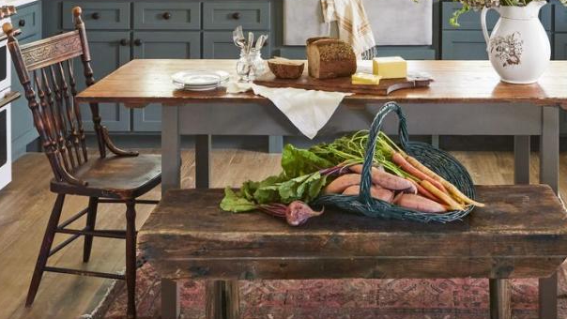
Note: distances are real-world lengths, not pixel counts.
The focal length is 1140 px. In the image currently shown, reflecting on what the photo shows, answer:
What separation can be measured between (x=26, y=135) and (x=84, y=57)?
6.35ft

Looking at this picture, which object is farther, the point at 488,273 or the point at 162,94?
the point at 162,94

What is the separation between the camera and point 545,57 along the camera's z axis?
3647 millimetres

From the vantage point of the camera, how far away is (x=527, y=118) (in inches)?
137

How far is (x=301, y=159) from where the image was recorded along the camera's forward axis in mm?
3117

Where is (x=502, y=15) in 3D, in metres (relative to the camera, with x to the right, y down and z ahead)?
(0.71, -0.47, 3.63)

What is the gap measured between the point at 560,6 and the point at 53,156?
349 centimetres

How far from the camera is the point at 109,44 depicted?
644cm

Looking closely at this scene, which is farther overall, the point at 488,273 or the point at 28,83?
the point at 28,83

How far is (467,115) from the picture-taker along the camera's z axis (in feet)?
11.4

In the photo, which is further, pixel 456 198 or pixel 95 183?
pixel 95 183

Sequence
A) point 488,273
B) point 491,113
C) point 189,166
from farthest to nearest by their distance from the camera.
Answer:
point 189,166 → point 491,113 → point 488,273

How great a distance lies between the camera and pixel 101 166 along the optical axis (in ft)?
13.0

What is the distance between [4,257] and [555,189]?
2.17 m

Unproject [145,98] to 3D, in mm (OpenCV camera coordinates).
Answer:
(-417, -183, 3469)

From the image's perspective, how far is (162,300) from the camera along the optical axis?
12.1ft

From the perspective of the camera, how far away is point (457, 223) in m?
2.86

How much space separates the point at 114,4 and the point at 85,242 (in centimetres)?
241

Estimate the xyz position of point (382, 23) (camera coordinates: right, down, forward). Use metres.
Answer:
(0.55, -0.75, 6.24)

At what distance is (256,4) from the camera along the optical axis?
634 cm

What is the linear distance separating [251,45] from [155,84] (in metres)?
0.35

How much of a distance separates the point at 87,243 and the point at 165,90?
0.95 meters

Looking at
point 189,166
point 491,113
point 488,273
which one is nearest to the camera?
point 488,273
